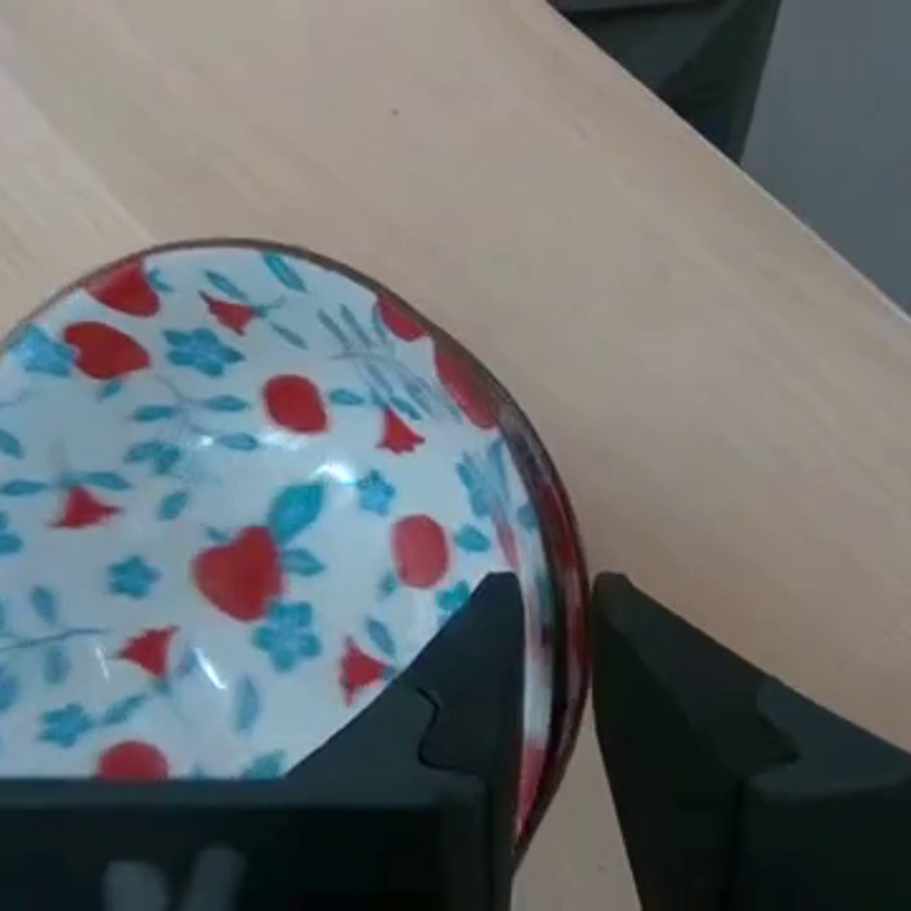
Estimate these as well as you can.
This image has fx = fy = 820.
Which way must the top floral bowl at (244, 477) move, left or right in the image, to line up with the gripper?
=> Right.
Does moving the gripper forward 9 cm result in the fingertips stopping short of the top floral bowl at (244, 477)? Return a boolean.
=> False
